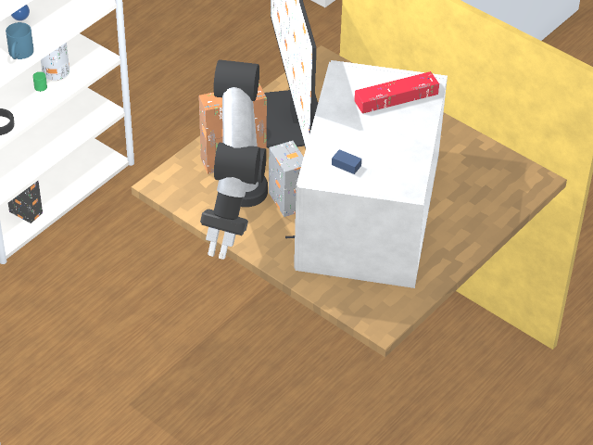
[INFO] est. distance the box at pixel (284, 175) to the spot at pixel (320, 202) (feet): 0.8
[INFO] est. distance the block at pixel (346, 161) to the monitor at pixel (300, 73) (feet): 1.1
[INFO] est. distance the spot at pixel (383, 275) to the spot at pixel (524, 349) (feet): 3.4
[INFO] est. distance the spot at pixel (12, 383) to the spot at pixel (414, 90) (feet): 5.0
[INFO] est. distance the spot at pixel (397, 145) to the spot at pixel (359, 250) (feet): 0.9
